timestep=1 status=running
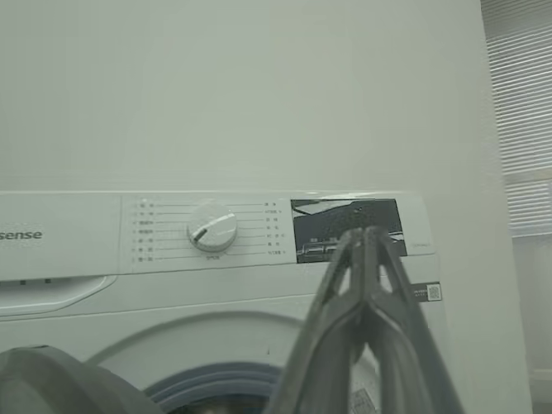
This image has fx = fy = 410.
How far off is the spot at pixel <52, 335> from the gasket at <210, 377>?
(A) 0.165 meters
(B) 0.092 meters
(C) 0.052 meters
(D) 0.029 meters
A
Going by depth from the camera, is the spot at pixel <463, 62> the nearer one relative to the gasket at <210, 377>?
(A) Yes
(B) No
B
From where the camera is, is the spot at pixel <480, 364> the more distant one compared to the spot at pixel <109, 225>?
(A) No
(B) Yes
B
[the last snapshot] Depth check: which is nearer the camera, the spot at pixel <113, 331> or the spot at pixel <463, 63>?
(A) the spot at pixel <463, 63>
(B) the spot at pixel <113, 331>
B
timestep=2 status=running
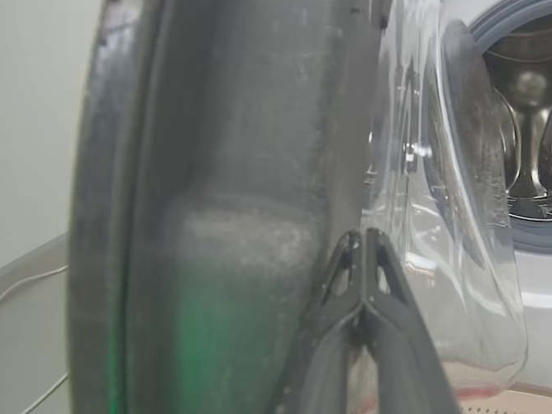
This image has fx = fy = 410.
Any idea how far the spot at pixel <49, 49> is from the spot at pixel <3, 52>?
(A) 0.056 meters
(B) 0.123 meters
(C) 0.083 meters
C
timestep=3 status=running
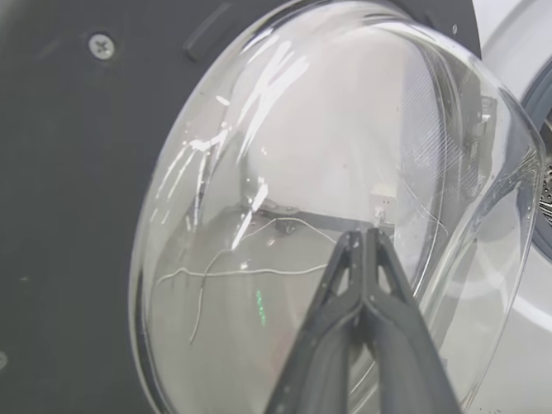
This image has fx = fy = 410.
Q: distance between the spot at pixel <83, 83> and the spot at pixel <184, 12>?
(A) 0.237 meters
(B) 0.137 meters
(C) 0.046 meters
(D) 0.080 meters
C
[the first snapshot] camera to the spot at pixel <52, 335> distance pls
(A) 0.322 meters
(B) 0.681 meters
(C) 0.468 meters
C
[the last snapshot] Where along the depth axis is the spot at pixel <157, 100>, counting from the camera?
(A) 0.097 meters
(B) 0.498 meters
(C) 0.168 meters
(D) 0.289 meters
C
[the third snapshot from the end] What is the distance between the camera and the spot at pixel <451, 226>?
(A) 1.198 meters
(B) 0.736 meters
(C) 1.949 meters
A
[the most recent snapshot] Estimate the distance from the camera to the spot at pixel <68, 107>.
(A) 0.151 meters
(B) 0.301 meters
A
